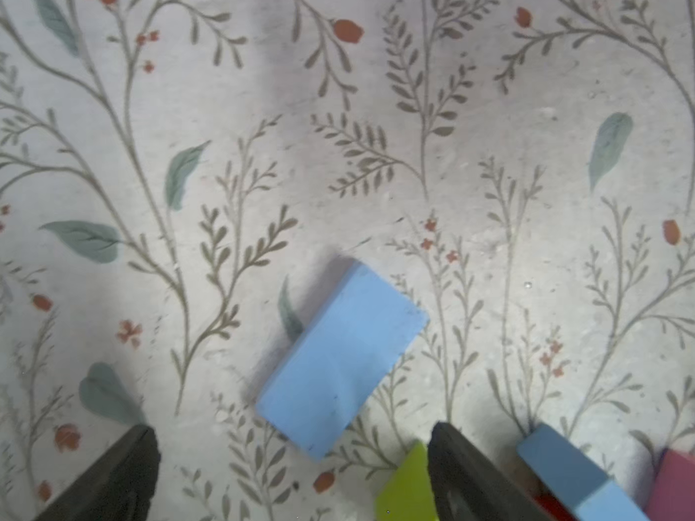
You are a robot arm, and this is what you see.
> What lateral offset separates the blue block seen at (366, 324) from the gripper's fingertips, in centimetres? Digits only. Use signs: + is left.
-2.0
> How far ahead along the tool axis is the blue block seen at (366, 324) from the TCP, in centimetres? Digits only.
2.2
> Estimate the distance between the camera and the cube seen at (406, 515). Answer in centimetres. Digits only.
10.5
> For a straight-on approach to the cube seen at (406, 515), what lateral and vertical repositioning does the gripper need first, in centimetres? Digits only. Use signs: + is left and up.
[-3.3, -2.9]
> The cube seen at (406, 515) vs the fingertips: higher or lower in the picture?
lower
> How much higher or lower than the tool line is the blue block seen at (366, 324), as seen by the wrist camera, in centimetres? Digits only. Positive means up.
+2.1
